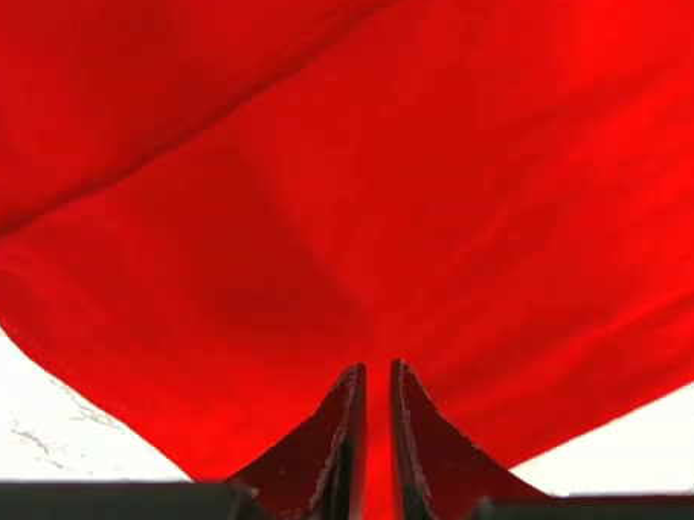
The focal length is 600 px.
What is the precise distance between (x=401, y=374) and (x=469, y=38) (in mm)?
77

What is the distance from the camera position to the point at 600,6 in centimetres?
13.3

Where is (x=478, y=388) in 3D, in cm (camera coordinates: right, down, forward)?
(3.9, 3.8, 17.5)

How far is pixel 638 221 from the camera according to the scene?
0.153 m

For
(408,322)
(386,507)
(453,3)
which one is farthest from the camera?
(386,507)

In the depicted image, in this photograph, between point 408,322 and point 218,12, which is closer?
point 218,12

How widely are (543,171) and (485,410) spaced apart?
7.5cm

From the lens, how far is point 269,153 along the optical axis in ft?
0.482

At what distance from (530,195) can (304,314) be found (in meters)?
0.068

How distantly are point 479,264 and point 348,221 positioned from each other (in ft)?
0.121

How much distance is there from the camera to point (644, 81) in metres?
0.139

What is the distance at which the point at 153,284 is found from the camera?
0.162 meters

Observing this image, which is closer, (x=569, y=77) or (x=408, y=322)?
(x=569, y=77)

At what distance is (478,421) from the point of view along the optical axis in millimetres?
180

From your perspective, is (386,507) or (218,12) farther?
(386,507)

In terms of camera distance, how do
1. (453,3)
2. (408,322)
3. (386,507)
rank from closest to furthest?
(453,3)
(408,322)
(386,507)

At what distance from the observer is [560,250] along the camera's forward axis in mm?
157

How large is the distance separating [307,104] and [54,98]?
0.058m

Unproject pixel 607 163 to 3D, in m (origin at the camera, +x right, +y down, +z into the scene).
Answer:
(0.065, -0.024, 0.147)

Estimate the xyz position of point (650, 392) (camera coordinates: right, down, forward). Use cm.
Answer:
(9.3, 4.1, 17.5)

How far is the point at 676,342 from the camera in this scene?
0.168m

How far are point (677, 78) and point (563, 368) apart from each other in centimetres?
8.3

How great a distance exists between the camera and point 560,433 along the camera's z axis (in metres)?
0.182
